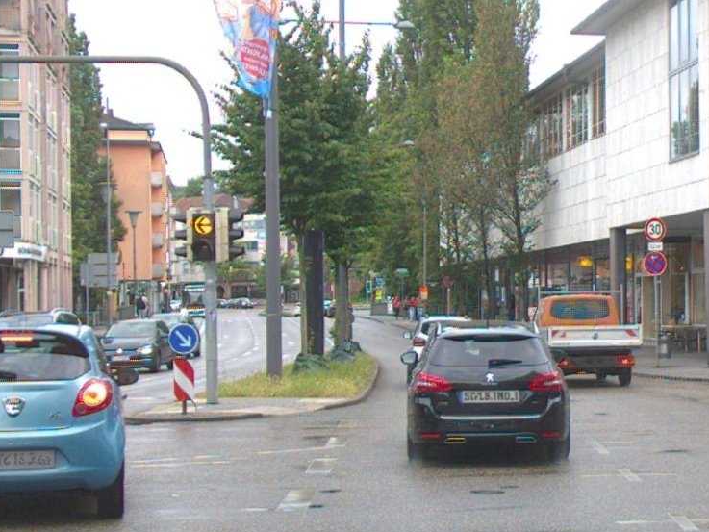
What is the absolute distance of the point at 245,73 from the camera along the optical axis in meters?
29.4

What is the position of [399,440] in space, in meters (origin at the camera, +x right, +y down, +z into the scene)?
(0.56, 2.08, 19.53)

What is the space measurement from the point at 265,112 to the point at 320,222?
9.81 m

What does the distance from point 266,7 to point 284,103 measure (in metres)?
3.18

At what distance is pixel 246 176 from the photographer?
3286cm

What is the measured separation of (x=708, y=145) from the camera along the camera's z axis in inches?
1496

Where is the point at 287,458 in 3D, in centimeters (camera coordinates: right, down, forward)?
(-74, 205, 1755)

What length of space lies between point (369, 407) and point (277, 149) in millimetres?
5714

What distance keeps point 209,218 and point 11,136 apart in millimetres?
46844

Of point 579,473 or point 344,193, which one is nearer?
point 579,473

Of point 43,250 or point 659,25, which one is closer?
point 659,25

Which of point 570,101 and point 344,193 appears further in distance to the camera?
point 570,101

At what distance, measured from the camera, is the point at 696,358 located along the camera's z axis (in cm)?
4275

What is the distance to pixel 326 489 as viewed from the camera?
14.5 metres

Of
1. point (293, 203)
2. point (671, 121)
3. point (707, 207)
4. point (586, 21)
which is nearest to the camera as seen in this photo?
point (293, 203)

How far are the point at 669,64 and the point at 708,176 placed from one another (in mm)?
4658

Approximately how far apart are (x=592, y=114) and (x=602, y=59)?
3.58 m

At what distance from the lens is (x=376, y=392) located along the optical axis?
31.3 meters

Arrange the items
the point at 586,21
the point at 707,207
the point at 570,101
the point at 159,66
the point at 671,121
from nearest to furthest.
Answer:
the point at 159,66 < the point at 707,207 < the point at 671,121 < the point at 586,21 < the point at 570,101

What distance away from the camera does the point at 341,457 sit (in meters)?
17.5

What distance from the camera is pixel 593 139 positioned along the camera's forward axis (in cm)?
5698

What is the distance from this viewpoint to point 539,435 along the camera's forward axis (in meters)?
15.6

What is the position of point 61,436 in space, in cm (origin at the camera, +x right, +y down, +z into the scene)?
(-219, 123, 1214)
